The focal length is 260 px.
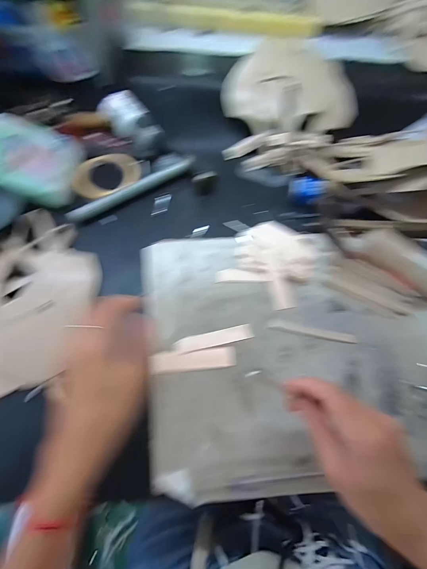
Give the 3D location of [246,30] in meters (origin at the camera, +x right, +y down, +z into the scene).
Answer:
(0.069, -0.532, 0.551)

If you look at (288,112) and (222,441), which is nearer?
(222,441)

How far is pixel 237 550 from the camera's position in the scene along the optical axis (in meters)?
0.332

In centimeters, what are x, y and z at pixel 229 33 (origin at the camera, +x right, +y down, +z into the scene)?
(3.4, -52.6, 55.0)

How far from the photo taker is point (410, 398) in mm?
306

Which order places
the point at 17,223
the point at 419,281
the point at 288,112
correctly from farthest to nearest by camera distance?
1. the point at 288,112
2. the point at 17,223
3. the point at 419,281

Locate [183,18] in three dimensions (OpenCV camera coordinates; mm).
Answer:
(-61, -541, 534)

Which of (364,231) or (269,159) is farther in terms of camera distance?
(269,159)

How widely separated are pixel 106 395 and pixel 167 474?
123 millimetres

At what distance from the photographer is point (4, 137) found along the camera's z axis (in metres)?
0.351

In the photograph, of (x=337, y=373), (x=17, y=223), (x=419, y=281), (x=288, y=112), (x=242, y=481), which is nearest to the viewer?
(x=242, y=481)

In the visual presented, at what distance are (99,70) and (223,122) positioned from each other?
0.713ft

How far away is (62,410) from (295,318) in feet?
0.886

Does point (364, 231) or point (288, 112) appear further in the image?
point (288, 112)

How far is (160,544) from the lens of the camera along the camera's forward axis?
363 mm

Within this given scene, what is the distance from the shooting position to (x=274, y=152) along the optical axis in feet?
1.570

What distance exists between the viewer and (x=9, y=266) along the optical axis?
1.170 ft

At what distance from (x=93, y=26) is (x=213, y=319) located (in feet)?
1.526

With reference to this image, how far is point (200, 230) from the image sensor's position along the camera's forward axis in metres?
0.423

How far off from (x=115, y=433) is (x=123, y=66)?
643mm

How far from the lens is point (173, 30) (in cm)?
52.8

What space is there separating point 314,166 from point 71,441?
51.9 centimetres

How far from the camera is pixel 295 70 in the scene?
1.524 feet
